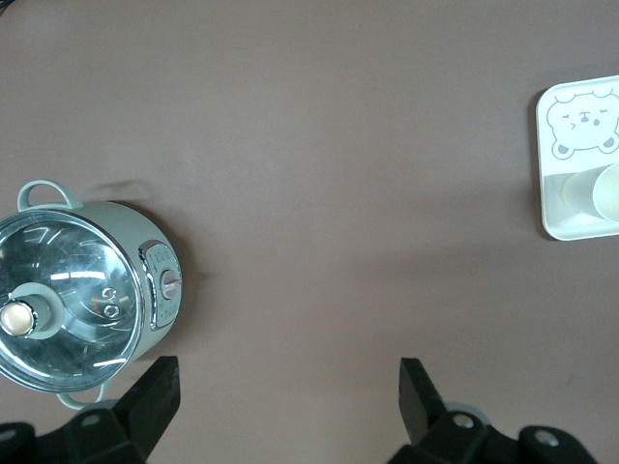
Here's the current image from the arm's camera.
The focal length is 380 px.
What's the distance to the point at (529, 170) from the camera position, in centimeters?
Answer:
54.4 centimeters
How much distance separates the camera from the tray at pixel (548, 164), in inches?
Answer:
21.2 inches
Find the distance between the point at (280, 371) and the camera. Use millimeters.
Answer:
608 millimeters
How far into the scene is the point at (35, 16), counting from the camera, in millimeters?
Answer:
562 millimeters
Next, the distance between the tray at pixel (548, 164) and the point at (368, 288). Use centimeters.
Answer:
31.9 centimeters
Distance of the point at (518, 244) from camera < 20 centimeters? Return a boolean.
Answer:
false
